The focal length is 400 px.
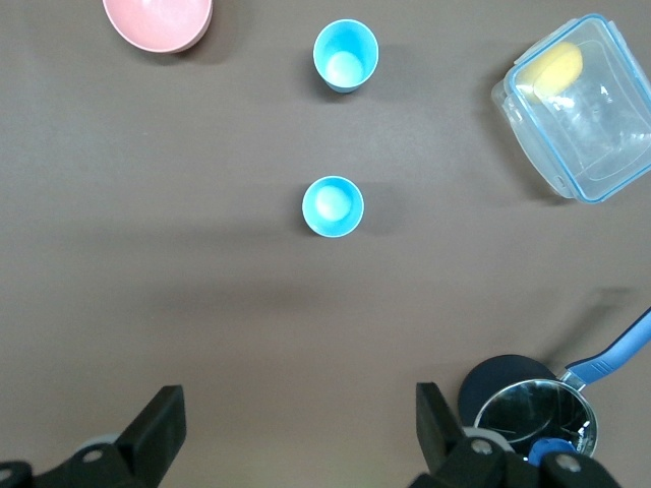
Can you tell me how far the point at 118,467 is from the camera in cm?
9.9

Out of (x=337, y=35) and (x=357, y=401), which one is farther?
(x=357, y=401)

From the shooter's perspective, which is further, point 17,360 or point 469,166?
point 17,360

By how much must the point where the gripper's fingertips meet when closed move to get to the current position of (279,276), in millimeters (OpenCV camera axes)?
(-63, -14, 431)

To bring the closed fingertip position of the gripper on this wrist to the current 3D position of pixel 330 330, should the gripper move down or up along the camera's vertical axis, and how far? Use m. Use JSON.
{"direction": "down", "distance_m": 0.072}

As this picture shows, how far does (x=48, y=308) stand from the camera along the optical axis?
0.610m

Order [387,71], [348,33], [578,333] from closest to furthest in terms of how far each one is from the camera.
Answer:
1. [348,33]
2. [387,71]
3. [578,333]

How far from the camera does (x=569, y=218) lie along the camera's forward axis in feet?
1.865

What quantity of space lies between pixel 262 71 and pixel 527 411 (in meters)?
0.585

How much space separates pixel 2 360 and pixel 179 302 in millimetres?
310

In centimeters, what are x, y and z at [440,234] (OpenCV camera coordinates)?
(16.6, -1.7, 57.9)

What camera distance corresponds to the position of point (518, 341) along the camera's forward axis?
606mm

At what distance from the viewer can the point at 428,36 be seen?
20.86 inches

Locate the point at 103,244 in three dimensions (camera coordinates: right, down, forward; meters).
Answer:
(-0.340, -0.002, 0.591)

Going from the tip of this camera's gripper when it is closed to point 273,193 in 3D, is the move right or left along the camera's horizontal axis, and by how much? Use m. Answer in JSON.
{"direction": "left", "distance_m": 0.069}

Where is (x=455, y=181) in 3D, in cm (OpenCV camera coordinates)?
(18.3, -9.2, 56.5)

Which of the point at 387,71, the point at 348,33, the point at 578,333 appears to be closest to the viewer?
the point at 348,33

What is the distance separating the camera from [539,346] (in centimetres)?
60.6

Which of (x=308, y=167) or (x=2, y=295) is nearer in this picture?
(x=308, y=167)

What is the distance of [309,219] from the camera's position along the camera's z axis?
1.810 feet

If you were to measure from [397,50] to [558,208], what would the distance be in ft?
1.060

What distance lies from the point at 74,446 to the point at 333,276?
1.728 ft

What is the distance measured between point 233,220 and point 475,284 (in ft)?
1.227

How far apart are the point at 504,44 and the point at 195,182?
47.0cm

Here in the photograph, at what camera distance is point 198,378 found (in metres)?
0.628

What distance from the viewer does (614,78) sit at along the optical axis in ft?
1.603

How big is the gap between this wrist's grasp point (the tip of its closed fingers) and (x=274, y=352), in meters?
0.472
